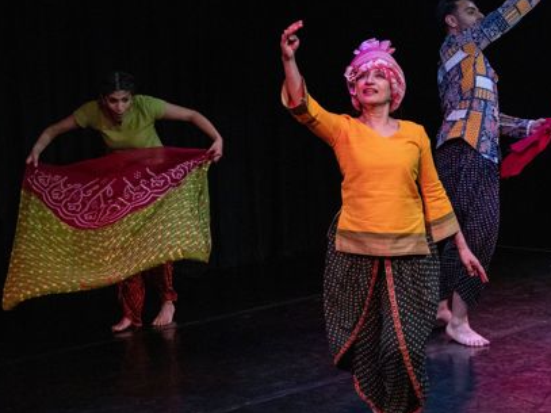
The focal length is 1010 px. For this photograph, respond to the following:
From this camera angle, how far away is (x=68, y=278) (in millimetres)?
5037

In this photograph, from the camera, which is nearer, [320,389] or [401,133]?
[401,133]

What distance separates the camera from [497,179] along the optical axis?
465 cm

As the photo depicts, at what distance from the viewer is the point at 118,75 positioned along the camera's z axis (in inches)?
199

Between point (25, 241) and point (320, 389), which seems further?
point (25, 241)

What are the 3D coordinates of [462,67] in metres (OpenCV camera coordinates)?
(0.85, -0.64, 4.58)

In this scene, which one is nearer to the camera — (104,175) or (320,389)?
(320,389)

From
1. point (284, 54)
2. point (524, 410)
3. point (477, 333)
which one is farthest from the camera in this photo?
point (477, 333)

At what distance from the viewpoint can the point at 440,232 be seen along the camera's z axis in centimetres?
335

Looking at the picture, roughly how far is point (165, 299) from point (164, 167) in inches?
28.5

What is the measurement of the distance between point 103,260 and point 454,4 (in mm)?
2135

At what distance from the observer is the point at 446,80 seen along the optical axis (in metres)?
4.70

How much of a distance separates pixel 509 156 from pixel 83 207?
2175 millimetres

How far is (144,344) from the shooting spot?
5033 millimetres

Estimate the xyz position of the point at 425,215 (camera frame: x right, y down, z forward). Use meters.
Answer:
(0.51, 0.03, 3.38)

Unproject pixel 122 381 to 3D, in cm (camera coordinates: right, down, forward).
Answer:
(-66, 76, 440)

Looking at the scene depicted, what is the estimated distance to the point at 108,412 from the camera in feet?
13.1

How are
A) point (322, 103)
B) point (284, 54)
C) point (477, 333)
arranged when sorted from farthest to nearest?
1. point (322, 103)
2. point (477, 333)
3. point (284, 54)

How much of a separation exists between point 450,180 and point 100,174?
6.01ft

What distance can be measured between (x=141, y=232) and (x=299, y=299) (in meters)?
1.20

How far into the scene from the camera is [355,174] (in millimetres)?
3254

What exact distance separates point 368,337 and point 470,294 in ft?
4.64

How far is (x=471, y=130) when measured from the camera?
4557 millimetres
